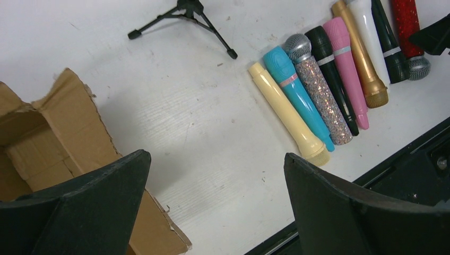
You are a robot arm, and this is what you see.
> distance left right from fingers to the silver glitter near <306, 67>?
160 millimetres to the right
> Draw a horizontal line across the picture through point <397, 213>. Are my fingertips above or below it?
above
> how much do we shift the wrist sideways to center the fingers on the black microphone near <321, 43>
190 millimetres to the right
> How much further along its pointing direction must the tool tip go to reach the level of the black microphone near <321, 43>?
329 millimetres
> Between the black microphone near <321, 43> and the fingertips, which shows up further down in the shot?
the fingertips
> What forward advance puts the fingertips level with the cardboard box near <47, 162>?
110 millimetres
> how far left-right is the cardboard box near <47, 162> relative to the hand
284 millimetres to the left
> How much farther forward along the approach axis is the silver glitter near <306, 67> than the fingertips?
287 millimetres
